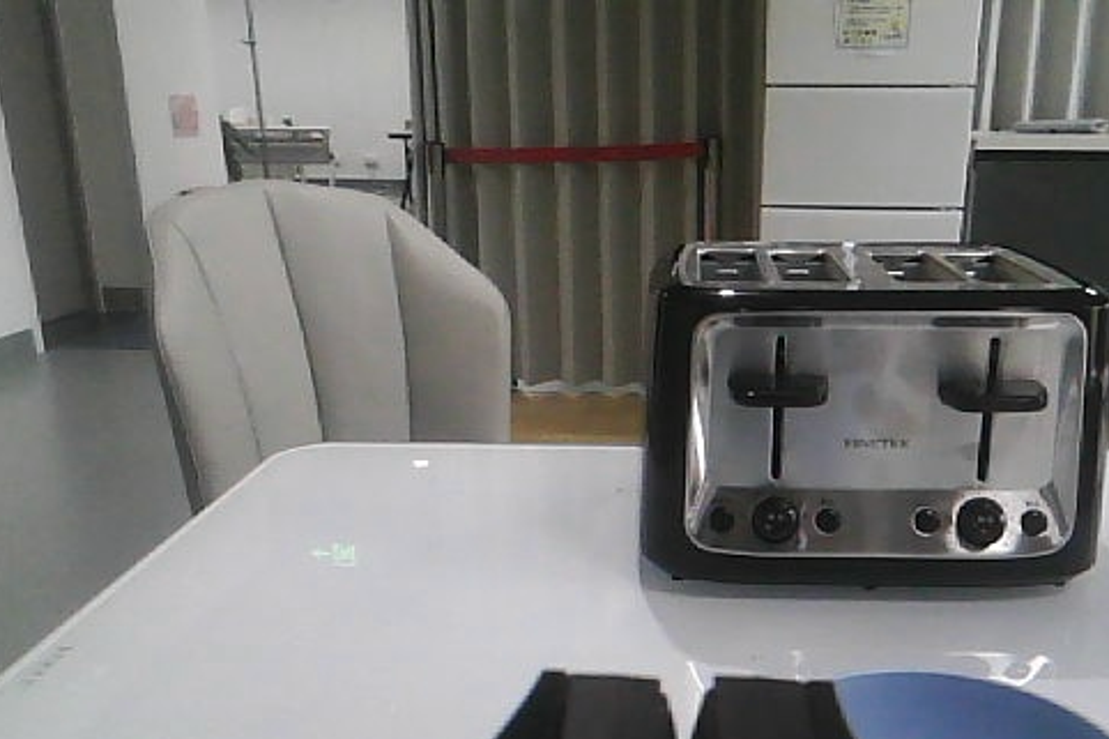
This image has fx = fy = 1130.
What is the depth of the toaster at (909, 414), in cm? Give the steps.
Actual span ≈ 25.3 cm
Endpoints: (646, 409), (1104, 418)
Apparent span = √((1104 − 646)² + (418 − 409)²) = 458 px
Distance = focal length × actual span ÷ apparent span = 1130 × 25.3 ÷ 458 = 62.4 cm
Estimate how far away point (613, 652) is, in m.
0.581
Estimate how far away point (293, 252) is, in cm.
152.6
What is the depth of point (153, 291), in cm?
138.2
